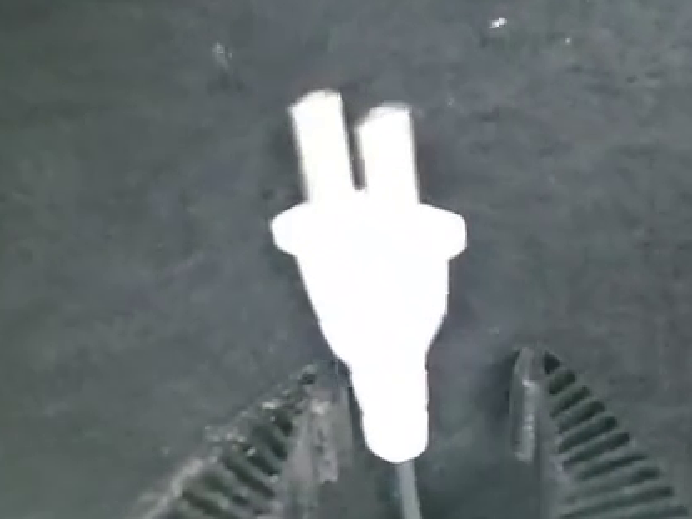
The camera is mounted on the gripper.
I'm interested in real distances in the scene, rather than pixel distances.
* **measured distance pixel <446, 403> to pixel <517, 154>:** 41 mm
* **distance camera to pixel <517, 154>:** 107 mm
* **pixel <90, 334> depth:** 114 mm
